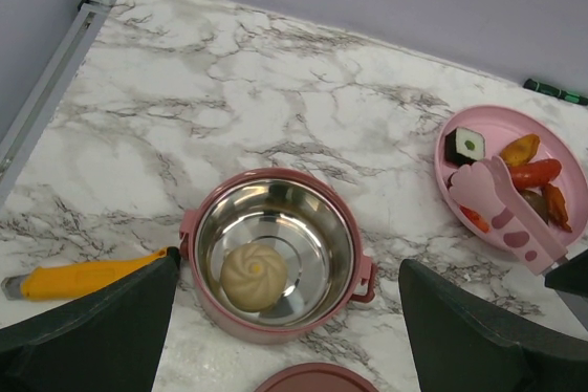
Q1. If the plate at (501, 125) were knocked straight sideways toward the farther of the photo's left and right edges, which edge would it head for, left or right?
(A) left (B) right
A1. (A) left

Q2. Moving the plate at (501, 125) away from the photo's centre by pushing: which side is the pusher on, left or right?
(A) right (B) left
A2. (B) left

